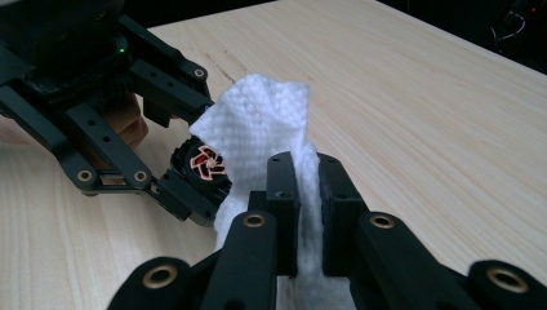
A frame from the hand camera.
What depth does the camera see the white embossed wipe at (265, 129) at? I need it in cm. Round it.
12 centimetres or so.
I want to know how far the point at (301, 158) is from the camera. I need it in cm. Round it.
Somewhere near 10 centimetres.
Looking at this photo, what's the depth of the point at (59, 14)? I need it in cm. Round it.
Depth: 10 centimetres.
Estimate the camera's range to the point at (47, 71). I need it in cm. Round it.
It's 12 centimetres away.
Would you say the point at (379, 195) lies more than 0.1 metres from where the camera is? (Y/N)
Y
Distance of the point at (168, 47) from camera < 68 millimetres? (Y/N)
N
